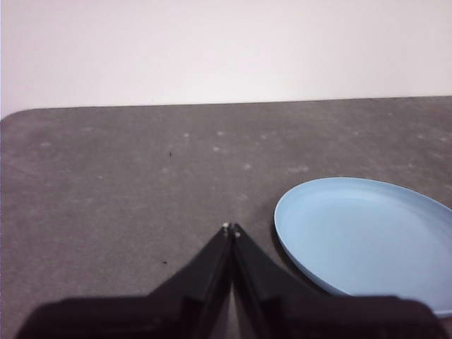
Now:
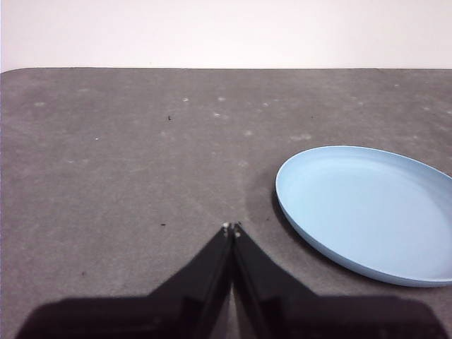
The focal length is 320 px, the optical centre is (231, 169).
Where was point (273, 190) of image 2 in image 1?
[272, 223]
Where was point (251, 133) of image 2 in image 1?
[250, 166]
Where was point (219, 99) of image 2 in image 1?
[218, 133]
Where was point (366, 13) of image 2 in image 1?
[356, 47]
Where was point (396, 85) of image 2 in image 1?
[390, 114]
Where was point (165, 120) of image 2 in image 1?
[167, 156]
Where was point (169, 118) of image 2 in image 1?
[170, 154]
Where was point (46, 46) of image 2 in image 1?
[52, 88]
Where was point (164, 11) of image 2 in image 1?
[164, 53]
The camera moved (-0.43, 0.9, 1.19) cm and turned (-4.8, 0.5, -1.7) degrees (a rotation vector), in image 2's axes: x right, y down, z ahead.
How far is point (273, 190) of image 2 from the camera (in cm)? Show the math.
Same point in image 1: (272, 223)
Lens distortion: small
Corrected for the turn = (272, 223) rotated by (4.8, -0.5, 1.7) degrees = (268, 197)
Shift in y = 197 - 190 = 7 px, too small to triangulate
Depth ≈ 35.7 cm
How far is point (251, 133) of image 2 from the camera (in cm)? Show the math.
Same point in image 1: (250, 166)
Lens distortion: small
Corrected for the turn = (250, 166) rotated by (4.8, -0.5, 1.7) degrees = (248, 140)
Shift in y = 140 - 133 = 7 px, too small to triangulate
Depth ≈ 47.5 cm
